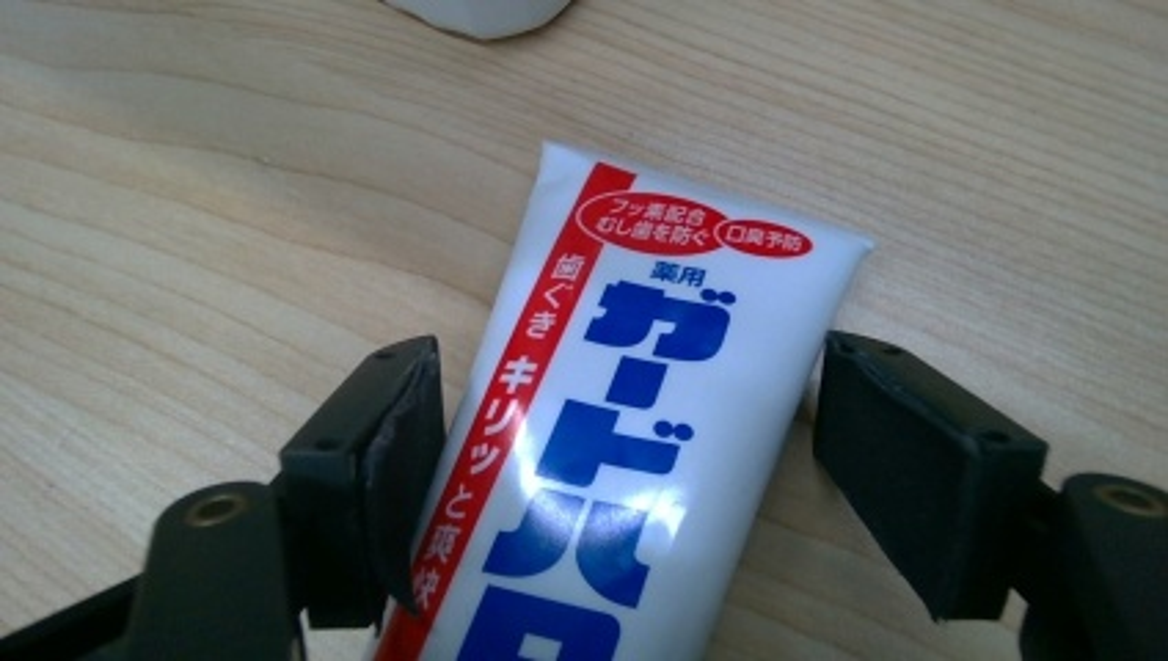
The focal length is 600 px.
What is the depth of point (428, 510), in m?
0.08
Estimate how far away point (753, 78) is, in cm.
12.5
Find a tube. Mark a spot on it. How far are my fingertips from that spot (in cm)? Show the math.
Where the fingertips would meet: pixel (630, 365), depth: about 11.2 cm
Tube: pixel (648, 342), depth: about 9.5 cm
Ahead = object depth - fingertip depth = 9.5 - 11.2 = -1.7 cm
Right of the fingertips: about 0.2 cm
Down from the fingertips: about -0.5 cm
Distance = sqrt(ahead^2 + right^2 + down^2) = sqrt((-1.7)^2 + 0.2^2 + (-0.5)^2) = 1.8 cm
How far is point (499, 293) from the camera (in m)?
0.10
